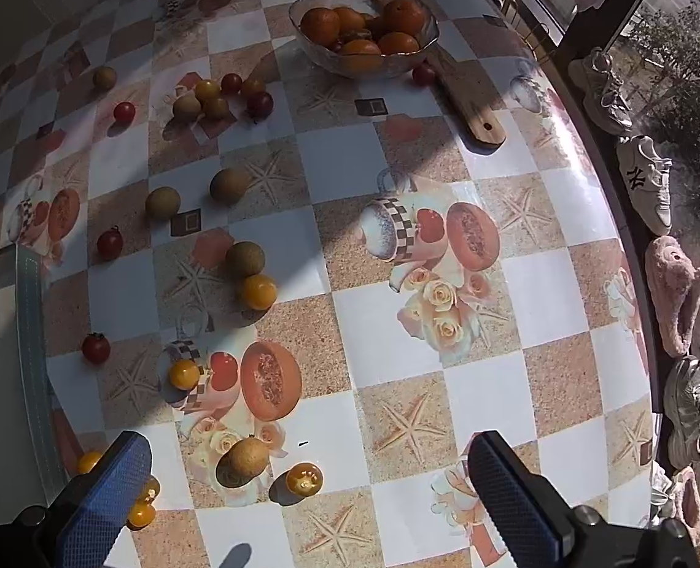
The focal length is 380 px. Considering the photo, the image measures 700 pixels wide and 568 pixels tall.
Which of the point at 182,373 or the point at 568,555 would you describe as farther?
the point at 182,373

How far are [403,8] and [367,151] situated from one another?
0.477ft

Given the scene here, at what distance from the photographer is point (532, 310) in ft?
0.837

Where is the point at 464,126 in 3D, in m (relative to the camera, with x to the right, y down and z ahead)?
(0.099, -0.136, 0.293)

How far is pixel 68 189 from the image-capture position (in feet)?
0.897

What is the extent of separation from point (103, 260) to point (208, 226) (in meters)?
0.095

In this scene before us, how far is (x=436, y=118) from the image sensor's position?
0.294 m

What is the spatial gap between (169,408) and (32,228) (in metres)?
0.230

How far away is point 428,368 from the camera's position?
0.245 metres

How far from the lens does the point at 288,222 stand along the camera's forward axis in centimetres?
26.7

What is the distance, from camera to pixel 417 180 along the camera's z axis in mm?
278

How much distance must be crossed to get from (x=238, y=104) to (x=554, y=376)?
33.4 cm

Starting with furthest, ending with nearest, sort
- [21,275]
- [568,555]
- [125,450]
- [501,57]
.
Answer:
[501,57]
[21,275]
[125,450]
[568,555]

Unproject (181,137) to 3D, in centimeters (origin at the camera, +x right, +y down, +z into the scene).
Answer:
(-14.0, -13.1, 28.5)

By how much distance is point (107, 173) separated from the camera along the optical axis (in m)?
0.276

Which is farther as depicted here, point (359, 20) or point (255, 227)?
point (359, 20)

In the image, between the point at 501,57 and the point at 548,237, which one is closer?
the point at 548,237

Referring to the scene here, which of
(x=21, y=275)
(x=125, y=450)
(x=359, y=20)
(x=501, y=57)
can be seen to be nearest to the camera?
(x=125, y=450)

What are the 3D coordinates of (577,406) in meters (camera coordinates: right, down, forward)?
(0.174, 0.085, 0.236)

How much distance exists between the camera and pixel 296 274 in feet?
0.845

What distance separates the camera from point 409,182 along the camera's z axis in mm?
277

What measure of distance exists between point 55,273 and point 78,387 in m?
0.103

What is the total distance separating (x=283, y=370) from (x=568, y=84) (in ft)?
3.612
